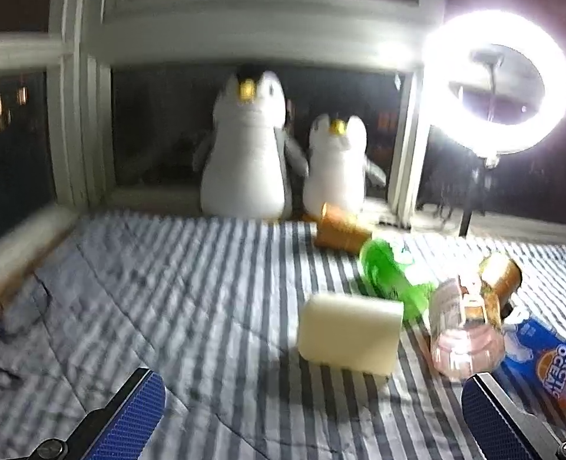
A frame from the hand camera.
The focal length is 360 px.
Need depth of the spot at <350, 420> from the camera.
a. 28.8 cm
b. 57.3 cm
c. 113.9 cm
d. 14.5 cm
a

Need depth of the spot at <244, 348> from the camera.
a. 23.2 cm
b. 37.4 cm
b

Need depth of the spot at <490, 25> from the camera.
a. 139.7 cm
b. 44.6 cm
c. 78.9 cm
b

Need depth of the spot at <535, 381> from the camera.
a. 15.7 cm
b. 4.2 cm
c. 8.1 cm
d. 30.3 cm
d

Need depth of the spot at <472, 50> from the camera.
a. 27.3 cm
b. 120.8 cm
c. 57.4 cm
c

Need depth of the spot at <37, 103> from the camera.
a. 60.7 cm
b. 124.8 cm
a

